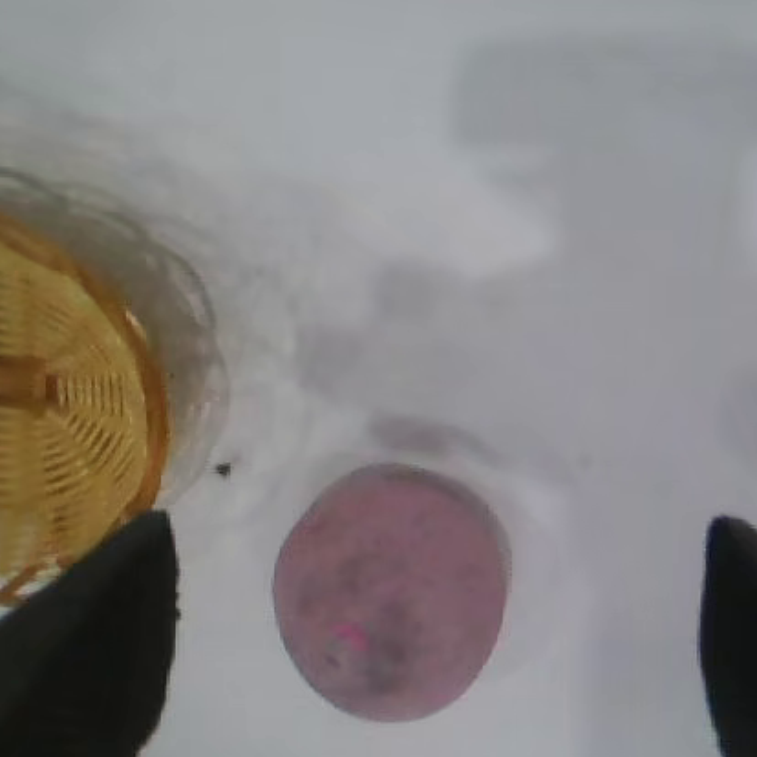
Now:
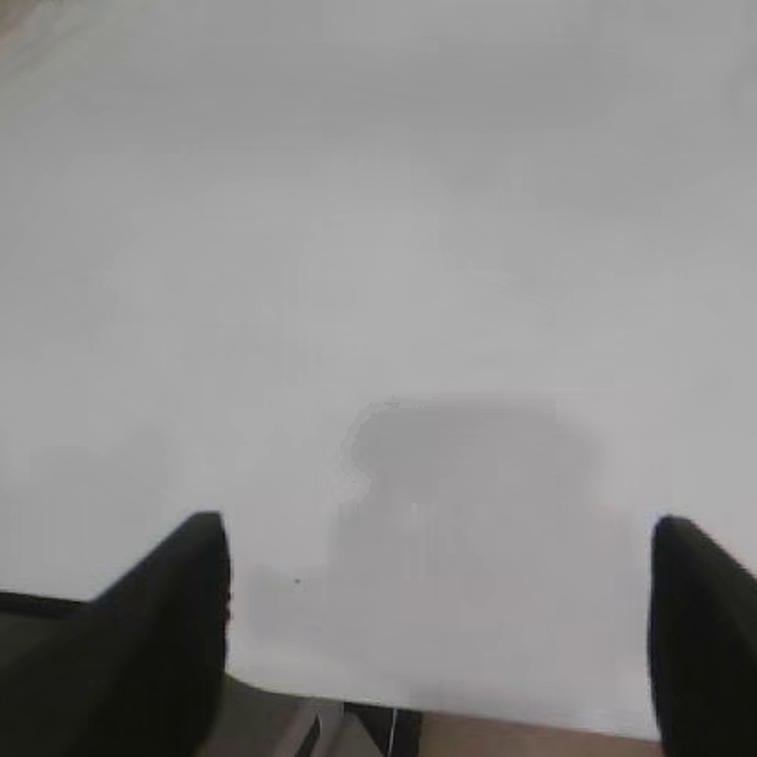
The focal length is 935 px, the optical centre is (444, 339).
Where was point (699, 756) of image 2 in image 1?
on the gripper
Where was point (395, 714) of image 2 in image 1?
out of view
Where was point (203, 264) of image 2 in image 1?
out of view
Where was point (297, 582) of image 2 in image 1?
out of view
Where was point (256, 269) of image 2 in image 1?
out of view
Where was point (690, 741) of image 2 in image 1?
on the gripper
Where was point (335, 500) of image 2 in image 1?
out of view
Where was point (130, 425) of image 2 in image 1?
out of view
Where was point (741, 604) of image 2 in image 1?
on the gripper
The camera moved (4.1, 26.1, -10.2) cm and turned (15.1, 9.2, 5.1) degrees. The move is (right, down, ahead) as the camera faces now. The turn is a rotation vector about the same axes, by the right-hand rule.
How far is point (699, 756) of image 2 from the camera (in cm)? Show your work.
Same point in image 1: it moves with the camera, so can't triangulate
Depth by eye ~ 10.3 cm
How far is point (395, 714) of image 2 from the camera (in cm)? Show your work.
Same point in image 1: out of view, so can't triangulate
Depth by eye ~ 32.1 cm
